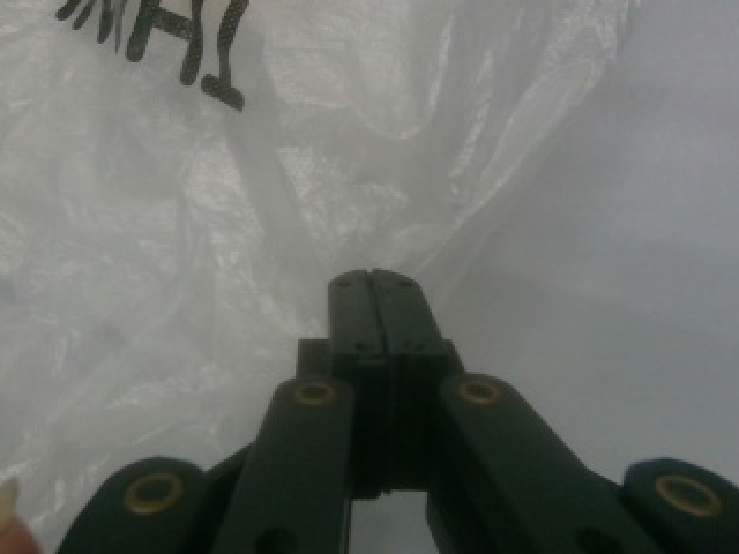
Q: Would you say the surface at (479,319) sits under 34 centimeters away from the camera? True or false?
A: true
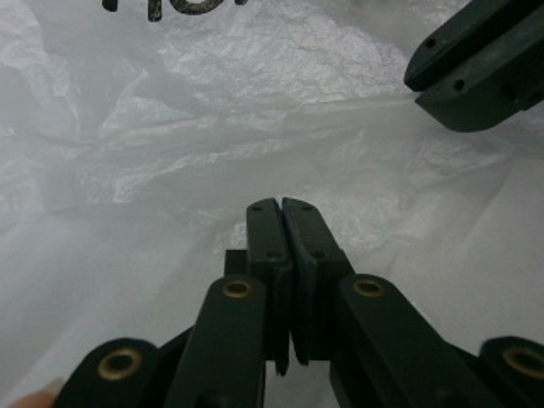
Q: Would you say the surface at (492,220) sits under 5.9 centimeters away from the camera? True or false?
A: false
